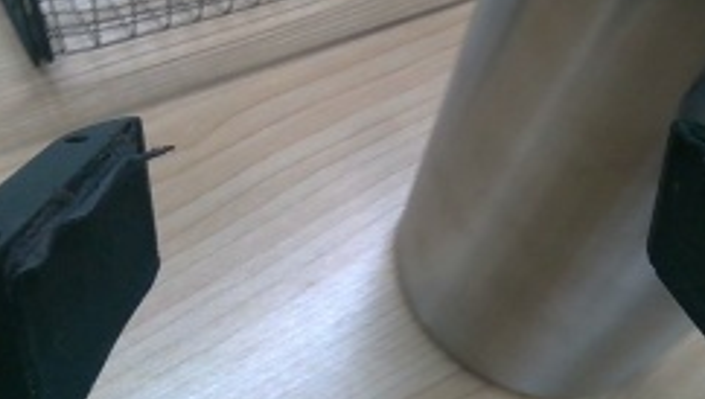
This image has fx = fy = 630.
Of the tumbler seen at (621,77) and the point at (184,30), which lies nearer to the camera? The tumbler seen at (621,77)
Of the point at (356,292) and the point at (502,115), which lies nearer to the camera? The point at (502,115)
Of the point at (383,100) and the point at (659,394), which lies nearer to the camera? The point at (659,394)
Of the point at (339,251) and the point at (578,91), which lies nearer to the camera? The point at (578,91)
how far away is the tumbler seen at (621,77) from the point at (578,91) About 0.9 cm
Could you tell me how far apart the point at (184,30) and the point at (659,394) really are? About 21.2 cm
